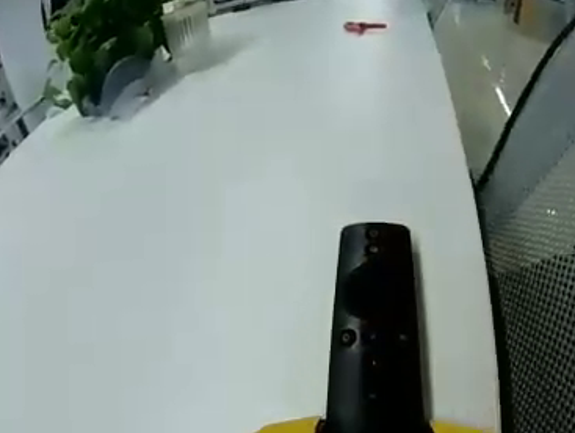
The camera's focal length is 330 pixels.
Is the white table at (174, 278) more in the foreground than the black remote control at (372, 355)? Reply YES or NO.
NO

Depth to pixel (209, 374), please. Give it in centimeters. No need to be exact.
Maybe 15 centimeters.

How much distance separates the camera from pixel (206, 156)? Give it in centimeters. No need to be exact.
It's 30 centimeters away.

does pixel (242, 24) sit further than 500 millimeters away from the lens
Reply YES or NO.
YES

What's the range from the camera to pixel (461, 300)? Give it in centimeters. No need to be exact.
Estimated at 14 centimeters.

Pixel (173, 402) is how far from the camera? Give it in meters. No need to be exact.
Roughly 0.14 meters from the viewpoint.

